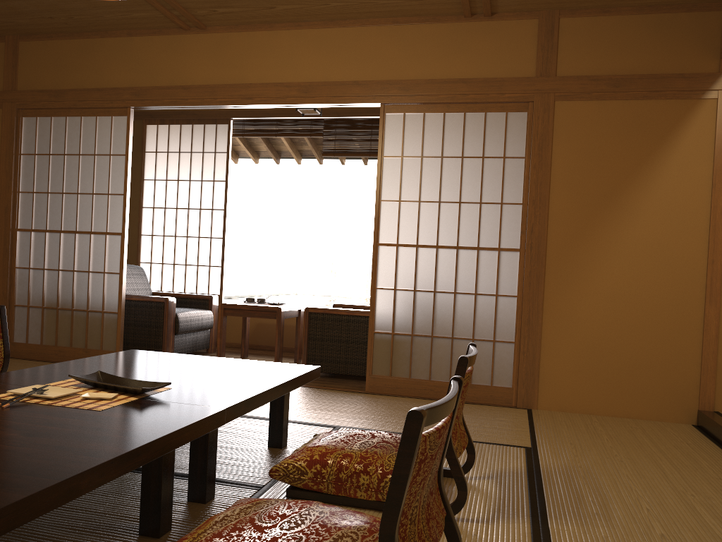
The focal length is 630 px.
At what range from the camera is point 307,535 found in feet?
4.95

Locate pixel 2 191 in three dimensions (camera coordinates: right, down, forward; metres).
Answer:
(-2.80, -0.72, 4.88)

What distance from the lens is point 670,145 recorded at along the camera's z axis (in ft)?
12.3

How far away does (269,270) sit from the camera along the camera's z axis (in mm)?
12660

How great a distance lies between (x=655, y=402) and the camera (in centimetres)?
378

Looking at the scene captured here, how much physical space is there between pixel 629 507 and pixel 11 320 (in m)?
4.57

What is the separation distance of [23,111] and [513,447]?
439cm

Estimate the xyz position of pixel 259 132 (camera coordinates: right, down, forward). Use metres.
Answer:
(-1.01, -1.51, 6.24)

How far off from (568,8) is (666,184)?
48.9 inches

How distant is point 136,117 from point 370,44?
10.9ft

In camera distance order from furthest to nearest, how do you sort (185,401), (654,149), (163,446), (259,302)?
1. (259,302)
2. (654,149)
3. (185,401)
4. (163,446)

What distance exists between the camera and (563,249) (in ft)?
12.8

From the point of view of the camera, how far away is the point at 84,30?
4.67 meters

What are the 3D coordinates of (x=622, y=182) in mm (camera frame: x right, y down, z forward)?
(1599, -617, 3817)

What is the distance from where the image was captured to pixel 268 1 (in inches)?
157

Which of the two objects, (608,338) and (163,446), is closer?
(163,446)

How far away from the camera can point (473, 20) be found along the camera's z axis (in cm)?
402

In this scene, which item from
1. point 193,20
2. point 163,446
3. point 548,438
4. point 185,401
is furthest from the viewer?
point 193,20

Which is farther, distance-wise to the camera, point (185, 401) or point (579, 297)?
point (579, 297)

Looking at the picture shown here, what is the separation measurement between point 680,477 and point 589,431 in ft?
2.49

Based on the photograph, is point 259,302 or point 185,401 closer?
point 185,401

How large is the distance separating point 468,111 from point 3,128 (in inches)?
141

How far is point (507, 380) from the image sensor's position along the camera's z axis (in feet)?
22.0
